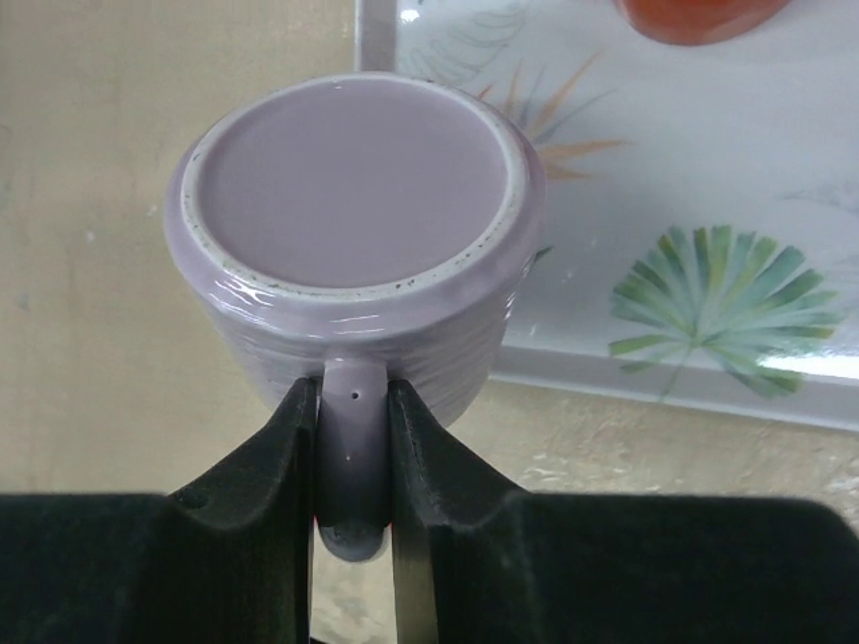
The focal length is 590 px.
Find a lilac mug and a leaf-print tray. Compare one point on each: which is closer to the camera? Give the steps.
Lilac mug: pixel (356, 197), depth ≈ 15.1 cm
Leaf-print tray: pixel (720, 295), depth ≈ 21.0 cm
Compare the depths: 15.1 < 21.0
Closer: lilac mug
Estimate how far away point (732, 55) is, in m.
0.20
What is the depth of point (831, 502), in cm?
21.2
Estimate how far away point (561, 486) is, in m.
0.26
